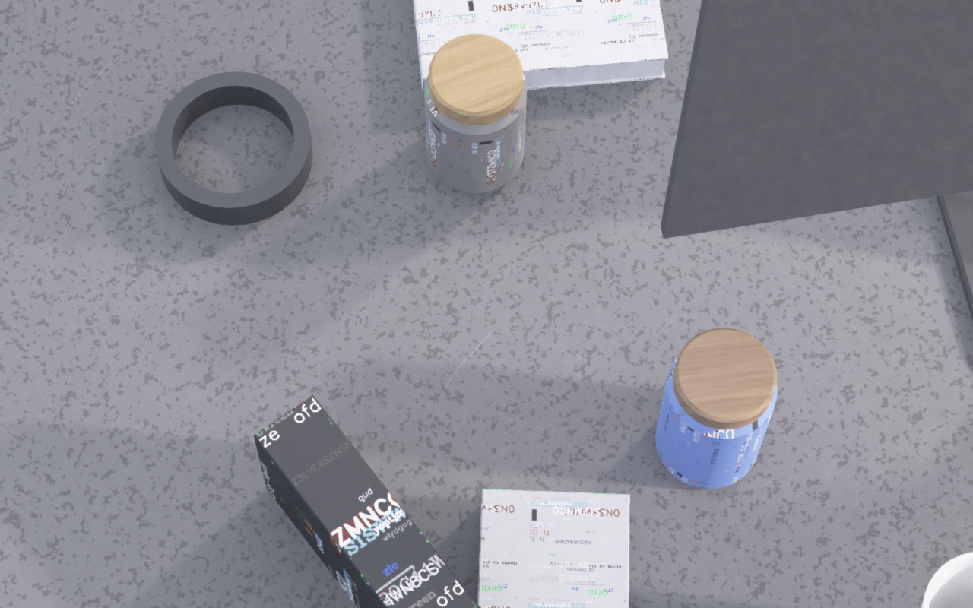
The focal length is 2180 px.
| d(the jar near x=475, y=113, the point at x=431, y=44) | 0.12 m |
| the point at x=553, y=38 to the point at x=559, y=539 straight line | 0.33 m |
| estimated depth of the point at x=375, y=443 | 1.30 m |
